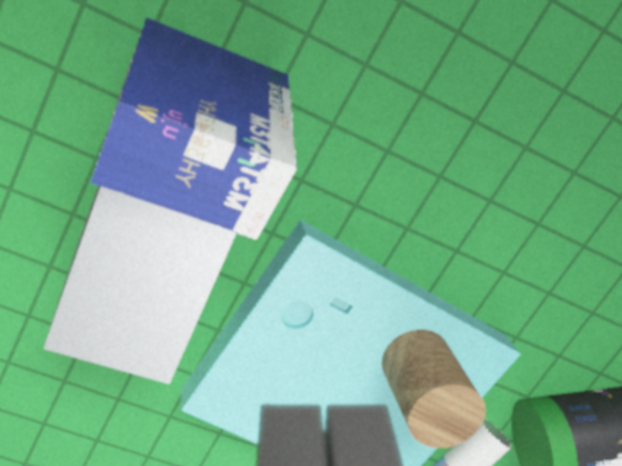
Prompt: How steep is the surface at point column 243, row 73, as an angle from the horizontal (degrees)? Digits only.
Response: 75

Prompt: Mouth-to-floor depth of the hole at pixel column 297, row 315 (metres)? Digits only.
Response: 0.005

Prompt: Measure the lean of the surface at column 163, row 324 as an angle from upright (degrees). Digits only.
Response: 90

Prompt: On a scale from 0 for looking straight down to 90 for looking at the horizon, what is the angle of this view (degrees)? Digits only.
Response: 27

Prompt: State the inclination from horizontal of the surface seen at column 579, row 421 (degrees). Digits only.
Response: 65

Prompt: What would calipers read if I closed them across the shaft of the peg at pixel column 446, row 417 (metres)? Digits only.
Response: 0.044

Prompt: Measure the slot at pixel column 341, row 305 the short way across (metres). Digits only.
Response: 0.007

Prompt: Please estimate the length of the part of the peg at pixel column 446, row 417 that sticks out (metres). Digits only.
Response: 0.056

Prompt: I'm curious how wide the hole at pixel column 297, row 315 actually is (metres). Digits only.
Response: 0.020

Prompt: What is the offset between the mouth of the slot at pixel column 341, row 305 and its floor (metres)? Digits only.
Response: 0.005

